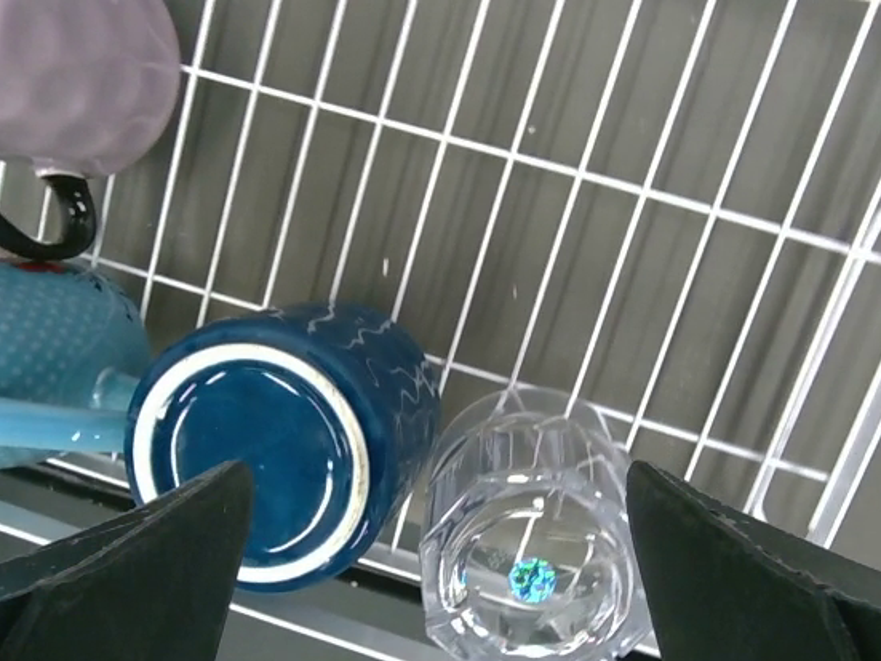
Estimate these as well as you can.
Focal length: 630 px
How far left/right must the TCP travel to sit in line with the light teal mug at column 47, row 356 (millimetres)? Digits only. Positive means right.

-138

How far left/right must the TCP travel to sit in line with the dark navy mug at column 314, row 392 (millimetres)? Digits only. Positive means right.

-35

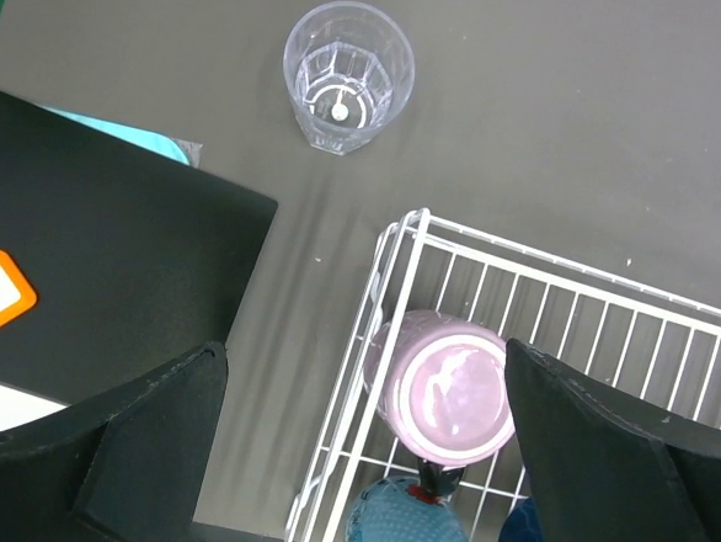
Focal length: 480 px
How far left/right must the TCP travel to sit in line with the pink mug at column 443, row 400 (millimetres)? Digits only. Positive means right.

45

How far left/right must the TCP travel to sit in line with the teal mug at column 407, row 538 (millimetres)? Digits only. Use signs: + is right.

27

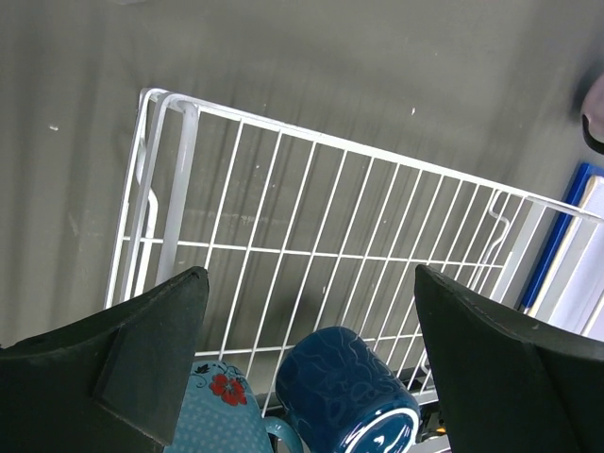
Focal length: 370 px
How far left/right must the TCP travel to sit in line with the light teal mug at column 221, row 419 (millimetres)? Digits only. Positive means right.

-53

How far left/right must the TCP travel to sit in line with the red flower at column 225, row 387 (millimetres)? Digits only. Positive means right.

-55

